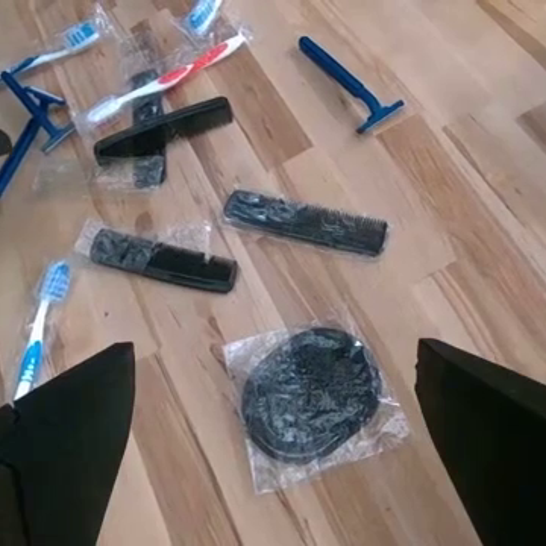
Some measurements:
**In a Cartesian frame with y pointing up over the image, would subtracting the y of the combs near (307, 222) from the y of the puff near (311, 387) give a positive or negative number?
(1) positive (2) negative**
2

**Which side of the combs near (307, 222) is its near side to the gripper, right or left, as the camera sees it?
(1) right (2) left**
2

